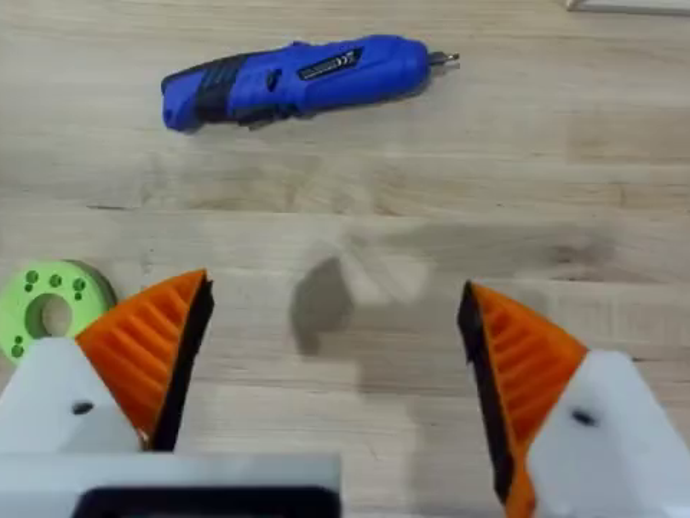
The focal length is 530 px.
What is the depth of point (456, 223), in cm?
41.3
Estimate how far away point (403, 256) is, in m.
0.41
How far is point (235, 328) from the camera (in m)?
0.42
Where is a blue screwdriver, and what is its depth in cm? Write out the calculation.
Position in the image: (292, 79)
Edge pixels: (162, 105), (439, 53)
Apparent size = sqrt((439 - 162)^2 + (105 - 53)^2) = 282 px
Actual size ≈ 22.0 cm
Depth = focal length * actual size / apparent size = 530 * 22.0 / 282 = 41.3 cm
